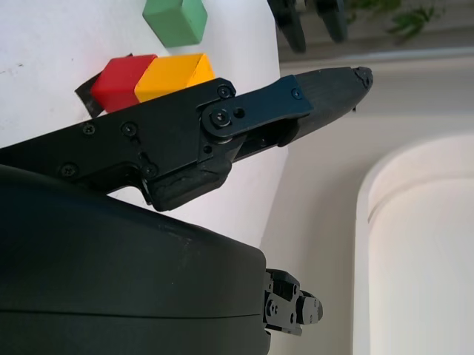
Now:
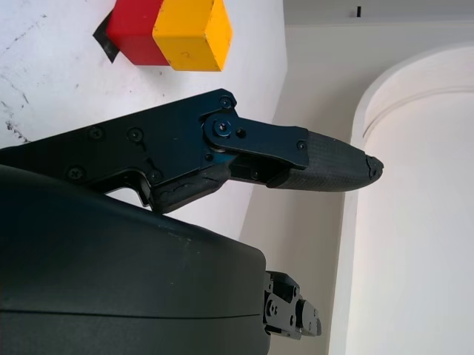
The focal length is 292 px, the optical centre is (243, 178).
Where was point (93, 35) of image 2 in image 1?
[75, 91]
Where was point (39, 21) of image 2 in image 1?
[13, 68]
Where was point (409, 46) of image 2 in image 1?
[405, 136]
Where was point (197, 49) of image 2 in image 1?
hidden
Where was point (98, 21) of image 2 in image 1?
[84, 79]
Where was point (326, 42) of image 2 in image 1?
[326, 131]
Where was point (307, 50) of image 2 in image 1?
[308, 138]
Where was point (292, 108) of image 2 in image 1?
[294, 191]
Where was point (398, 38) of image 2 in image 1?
[393, 128]
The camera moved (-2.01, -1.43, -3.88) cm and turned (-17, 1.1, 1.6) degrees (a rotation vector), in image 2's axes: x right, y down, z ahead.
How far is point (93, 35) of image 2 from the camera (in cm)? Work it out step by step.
Same point in image 1: (75, 91)
Lens distortion: small
Without the rotation = (75, 91) rotated by (17, -1.1, -1.6) degrees = (38, -12)
Parallax in x = 38 - 93 = -55 px
Pixels from centre = 38 - 243 = -205 px
Depth = (focal length · move right - pixels from centre · move ahead) / parallax = (292 · (-2.01) - (-205) · (-3.88)) / (-55) = (-586.92 - 795.4) / (-55) = -1382.32 / (-55) = 25.1 cm
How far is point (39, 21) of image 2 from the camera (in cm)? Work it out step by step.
Same point in image 1: (13, 68)
Lens distortion: small
Without the rotation = (13, 68) rotated by (17, -1.1, -1.6) degrees = (-44, -42)
Parallax in x = -44 - 39 = -83 px
Pixels from centre = -44 - 243 = -287 px
Depth = (focal length · move right - pixels from centre · move ahead) / parallax = (292 · (-2.01) - (-287) · (-3.88)) / (-83) = (-586.92 - 1113.56) / (-83) = -1700.48 / (-83) = 20.5 cm
